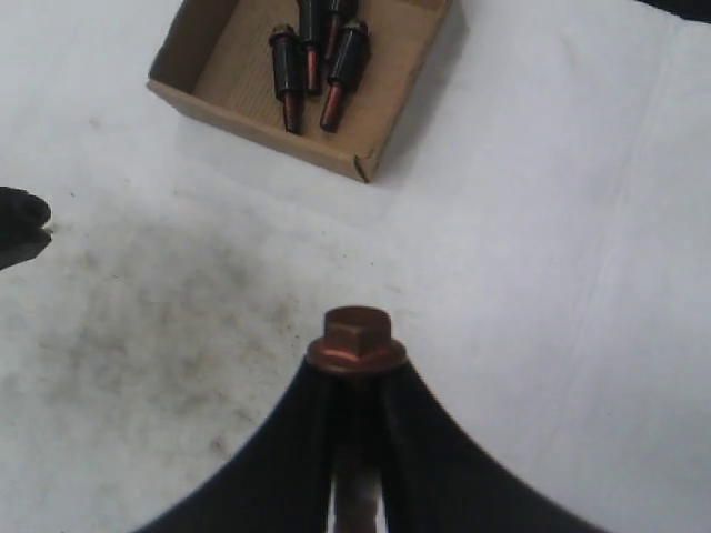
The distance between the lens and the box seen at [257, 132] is 33.5 centimeters.
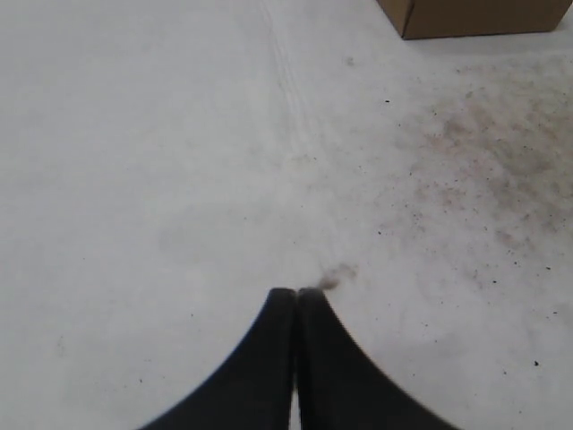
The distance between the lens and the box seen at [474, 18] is 38.0 centimeters.
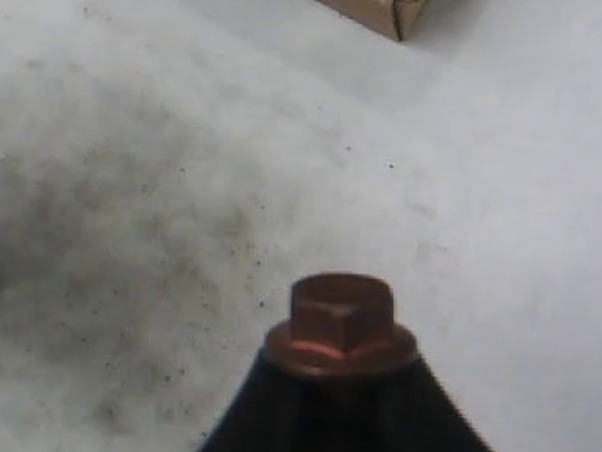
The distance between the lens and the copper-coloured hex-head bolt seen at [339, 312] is 10.3 centimeters.
